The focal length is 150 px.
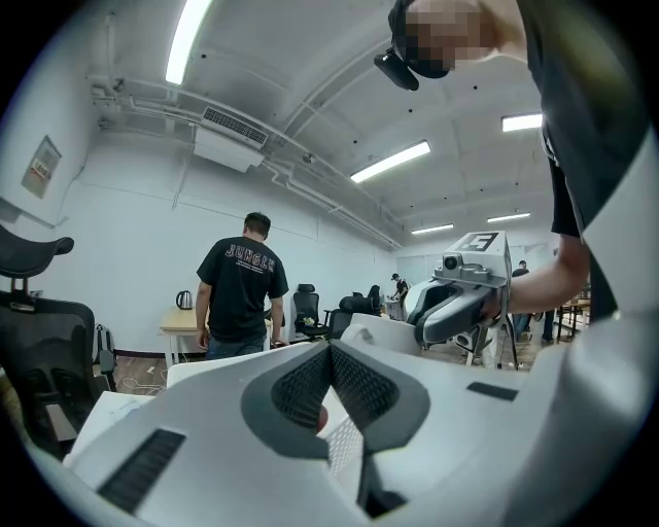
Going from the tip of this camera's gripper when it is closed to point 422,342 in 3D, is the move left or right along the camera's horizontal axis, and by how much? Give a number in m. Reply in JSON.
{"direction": "right", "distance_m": 0.076}

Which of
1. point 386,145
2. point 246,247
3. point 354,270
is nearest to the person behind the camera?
point 246,247

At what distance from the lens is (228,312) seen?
76.1 cm

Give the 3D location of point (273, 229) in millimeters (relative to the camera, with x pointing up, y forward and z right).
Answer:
(635, 2706, -1026)

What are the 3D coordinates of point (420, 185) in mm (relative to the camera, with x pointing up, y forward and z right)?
(2053, 3495, 2386)

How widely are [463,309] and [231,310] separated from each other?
0.965m

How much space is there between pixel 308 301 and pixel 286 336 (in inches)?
30.70

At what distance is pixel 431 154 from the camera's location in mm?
2443

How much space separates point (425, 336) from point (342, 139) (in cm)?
322.0

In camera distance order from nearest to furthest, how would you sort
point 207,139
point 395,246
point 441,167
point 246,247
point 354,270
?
point 246,247, point 207,139, point 441,167, point 354,270, point 395,246

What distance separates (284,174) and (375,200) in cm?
194.3

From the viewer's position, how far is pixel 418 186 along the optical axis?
353.7cm

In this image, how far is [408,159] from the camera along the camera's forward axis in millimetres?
1741

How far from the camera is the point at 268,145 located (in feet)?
6.620

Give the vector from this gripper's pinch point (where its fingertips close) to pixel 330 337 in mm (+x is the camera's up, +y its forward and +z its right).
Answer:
(-651, 1298, -5)

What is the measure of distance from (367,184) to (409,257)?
326.1 cm

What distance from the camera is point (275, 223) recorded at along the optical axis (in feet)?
9.013

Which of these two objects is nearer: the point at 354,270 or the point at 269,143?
the point at 269,143

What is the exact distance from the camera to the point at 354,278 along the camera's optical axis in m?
4.239

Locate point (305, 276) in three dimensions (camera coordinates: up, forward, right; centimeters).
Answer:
(-25.7, 312.5, -49.5)

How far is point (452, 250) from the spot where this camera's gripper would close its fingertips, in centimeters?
20.1

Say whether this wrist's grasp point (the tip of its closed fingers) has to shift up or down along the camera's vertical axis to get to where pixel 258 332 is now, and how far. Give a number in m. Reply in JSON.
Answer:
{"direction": "down", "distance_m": 0.382}

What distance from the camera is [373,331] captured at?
0.128 metres

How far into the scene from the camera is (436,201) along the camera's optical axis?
13.406 feet

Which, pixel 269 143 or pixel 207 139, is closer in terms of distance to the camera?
pixel 207 139

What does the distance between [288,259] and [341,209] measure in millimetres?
1496

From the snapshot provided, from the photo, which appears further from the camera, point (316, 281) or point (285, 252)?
point (316, 281)
